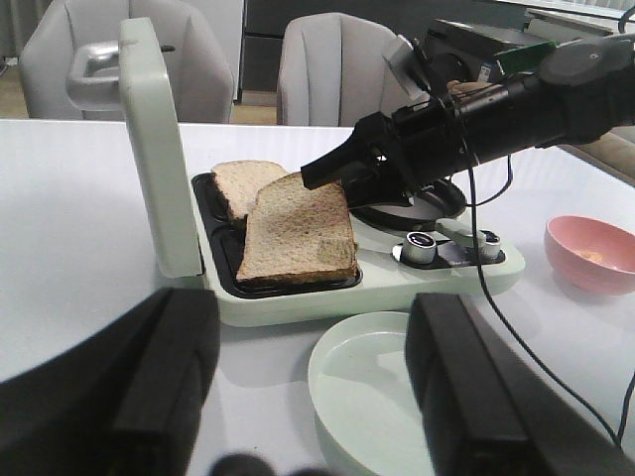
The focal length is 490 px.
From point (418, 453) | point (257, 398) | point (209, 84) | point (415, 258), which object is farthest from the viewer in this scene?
point (209, 84)

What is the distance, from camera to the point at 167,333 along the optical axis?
9.4 centimetres

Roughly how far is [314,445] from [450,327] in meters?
0.306

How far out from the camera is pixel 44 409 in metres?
0.064

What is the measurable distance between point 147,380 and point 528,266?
640 mm

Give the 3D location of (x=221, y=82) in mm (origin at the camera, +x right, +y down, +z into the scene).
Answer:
(-243, -335, 1229)

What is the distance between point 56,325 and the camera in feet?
1.425

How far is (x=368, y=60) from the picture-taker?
1.445m

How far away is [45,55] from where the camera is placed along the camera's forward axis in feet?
3.631

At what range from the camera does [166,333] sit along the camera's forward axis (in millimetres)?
94

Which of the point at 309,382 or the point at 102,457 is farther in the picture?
the point at 309,382

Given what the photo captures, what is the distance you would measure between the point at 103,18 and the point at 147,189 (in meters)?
1.066

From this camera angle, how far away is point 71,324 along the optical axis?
0.438 metres

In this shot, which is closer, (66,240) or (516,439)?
(516,439)

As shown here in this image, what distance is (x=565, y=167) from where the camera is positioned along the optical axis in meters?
1.004

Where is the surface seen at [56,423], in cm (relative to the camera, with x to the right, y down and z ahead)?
(-3.3, 2.6, 6.2)

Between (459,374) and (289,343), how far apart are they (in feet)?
1.247

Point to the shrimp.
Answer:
(594,256)

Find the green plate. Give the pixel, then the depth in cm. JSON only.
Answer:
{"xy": [367, 396], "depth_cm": 40.7}
